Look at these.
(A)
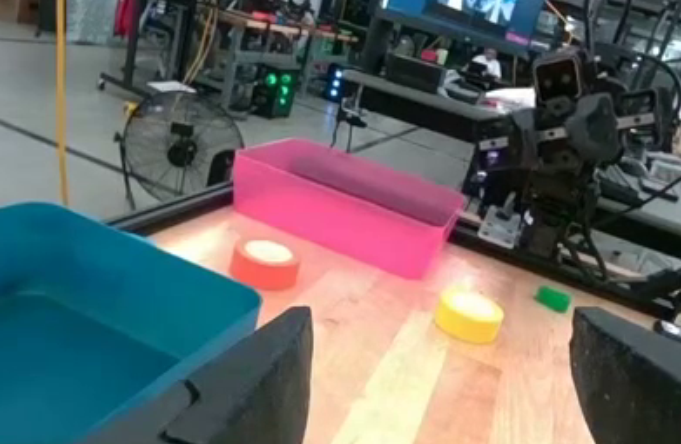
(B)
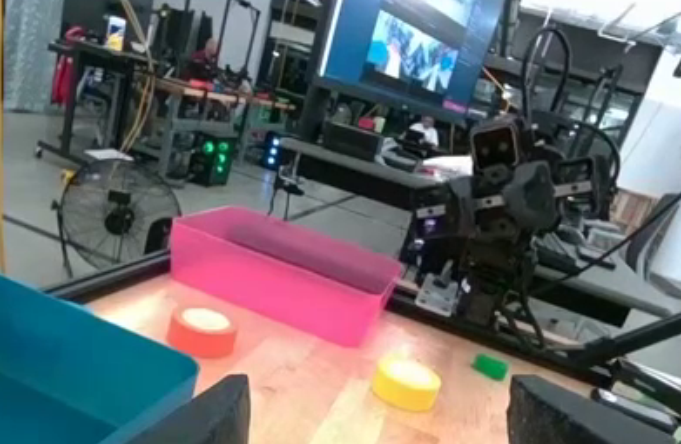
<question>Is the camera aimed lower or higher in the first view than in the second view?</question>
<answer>Lower.</answer>
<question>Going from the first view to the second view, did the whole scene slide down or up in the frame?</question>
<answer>Down.</answer>
